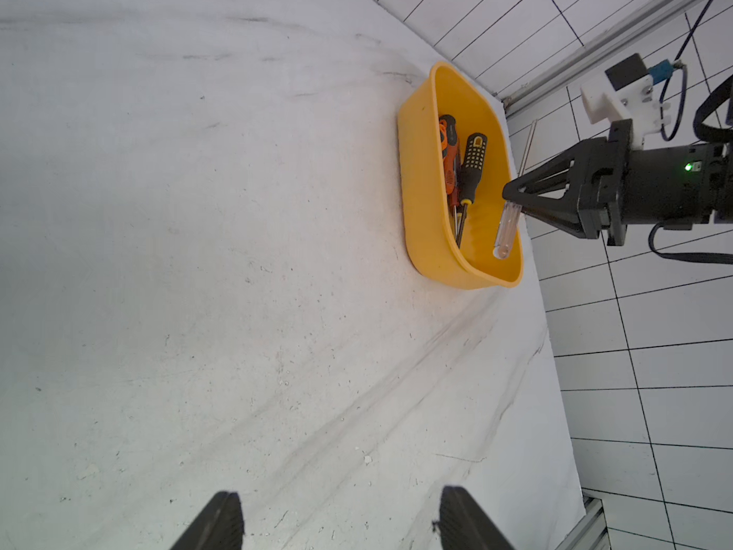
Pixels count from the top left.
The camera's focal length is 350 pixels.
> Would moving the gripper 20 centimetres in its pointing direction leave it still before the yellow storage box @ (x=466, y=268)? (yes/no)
Yes.
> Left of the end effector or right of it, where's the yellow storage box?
Right.
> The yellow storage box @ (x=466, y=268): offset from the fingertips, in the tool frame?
15.9 centimetres to the right, 6.5 centimetres down and 31.6 centimetres forward.
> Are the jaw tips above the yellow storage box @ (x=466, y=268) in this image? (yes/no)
No.
